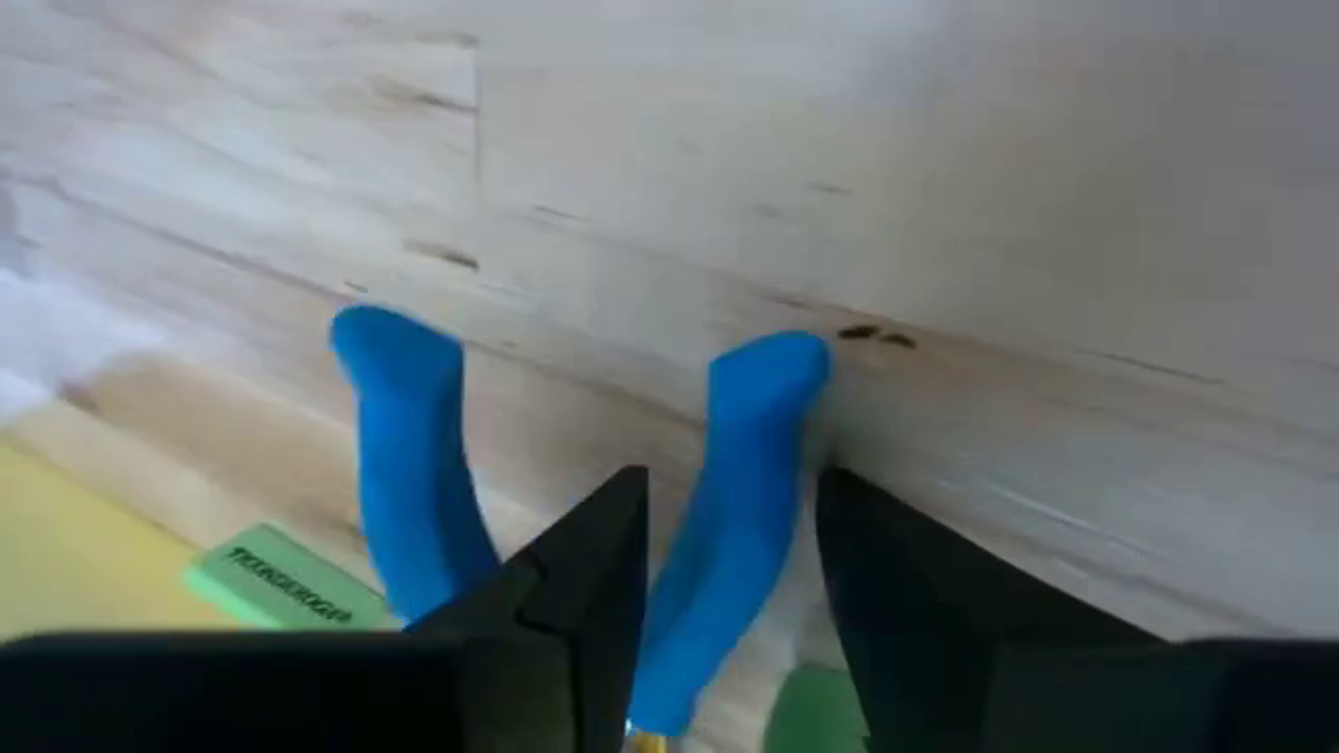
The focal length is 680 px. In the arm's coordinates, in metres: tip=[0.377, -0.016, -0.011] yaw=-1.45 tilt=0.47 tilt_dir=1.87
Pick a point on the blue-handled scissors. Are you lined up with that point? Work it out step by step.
Blue-handled scissors: at (720, 521)
Spot straight below the gripper: (735, 495)
Offset right in the picture: about 0.002 m
Offset up in the picture: about 0.003 m
Picture right, in the arm's axes = (cos(yaw), sin(yaw)) = (cos(-1.45), sin(-1.45)) = (0.121, -0.993)
Picture up, in the arm's axes = (-sin(yaw), cos(yaw)) = (0.993, 0.121)
Move = offset right * picture right + offset up * picture up = 0.002 * (0.121, -0.993) + 0.003 * (0.993, 0.121) = (0.003, -0.002) m
New position = tip + move = (0.377, -0.016) + (0.003, -0.002) = (0.380, -0.018) m
Distance to move = sqrt(0.003^2 + (-0.002)^2) = 0.004 m
Lined up (within 0.02 m)? 0.004 < 0.02, so yes
